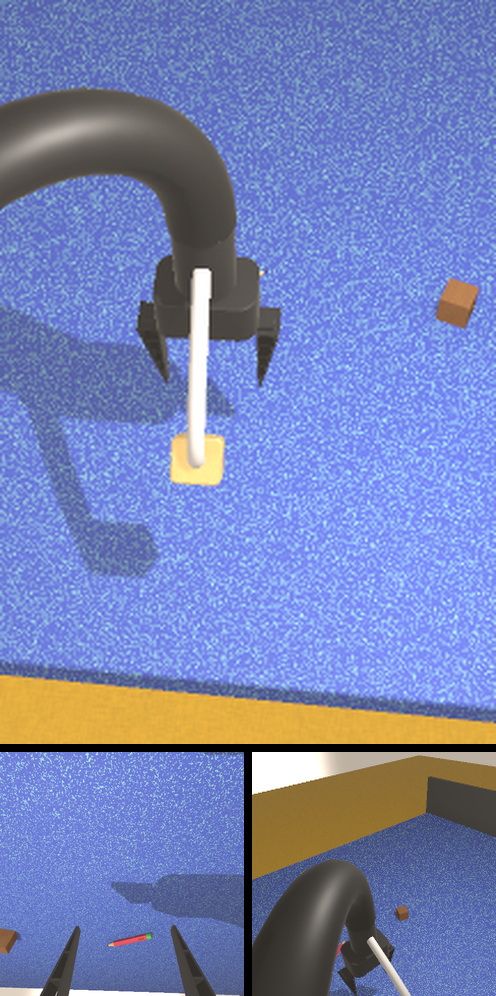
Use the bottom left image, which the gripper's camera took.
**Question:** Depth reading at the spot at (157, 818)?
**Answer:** 12.1 centimetres

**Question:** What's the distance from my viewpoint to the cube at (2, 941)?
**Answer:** 25.2 centimetres

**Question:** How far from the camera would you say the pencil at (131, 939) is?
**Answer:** 26.5 centimetres

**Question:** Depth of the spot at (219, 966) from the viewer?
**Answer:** 37.3 centimetres

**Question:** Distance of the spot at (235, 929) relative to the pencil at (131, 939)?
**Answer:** 18.0 centimetres

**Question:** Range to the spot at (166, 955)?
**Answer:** 33.3 centimetres

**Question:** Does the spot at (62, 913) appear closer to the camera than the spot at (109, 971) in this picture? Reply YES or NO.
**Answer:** YES

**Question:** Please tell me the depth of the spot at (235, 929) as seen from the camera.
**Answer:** 24.2 centimetres

